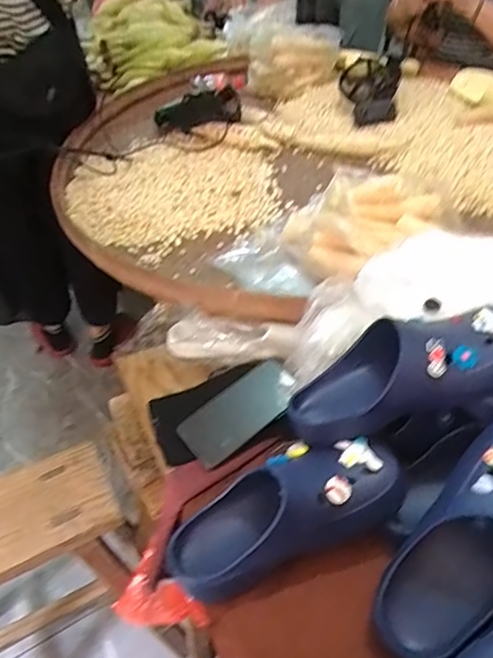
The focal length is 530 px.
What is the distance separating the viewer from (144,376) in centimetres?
81.9

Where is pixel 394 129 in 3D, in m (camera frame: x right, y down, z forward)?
(0.370, -0.501, 1.322)

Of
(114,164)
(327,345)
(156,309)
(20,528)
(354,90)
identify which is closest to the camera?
(327,345)

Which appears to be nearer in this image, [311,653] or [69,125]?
[311,653]

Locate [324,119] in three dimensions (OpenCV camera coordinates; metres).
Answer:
(0.207, -0.557, 1.401)

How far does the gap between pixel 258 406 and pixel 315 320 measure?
0.456 feet

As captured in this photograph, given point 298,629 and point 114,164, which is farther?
point 114,164

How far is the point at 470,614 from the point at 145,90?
163.2 cm

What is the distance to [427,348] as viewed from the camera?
57.7cm

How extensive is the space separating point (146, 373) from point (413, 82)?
125.8 cm

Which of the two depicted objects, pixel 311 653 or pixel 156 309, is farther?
pixel 156 309

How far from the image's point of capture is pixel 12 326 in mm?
1883

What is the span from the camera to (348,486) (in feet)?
1.831

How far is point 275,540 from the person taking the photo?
53.4 cm

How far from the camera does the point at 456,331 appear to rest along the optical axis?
2.072ft

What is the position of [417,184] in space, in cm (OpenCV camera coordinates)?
(27.9, -23.5, 86.1)

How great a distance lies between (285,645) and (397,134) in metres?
1.152

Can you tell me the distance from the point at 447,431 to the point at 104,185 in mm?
894

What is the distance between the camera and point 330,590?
0.565 metres

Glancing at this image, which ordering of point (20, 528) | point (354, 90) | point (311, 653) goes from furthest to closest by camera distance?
point (354, 90) → point (20, 528) → point (311, 653)

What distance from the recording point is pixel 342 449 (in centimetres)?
59.7

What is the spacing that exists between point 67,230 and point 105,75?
4.246 ft

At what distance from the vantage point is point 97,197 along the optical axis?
1147 mm
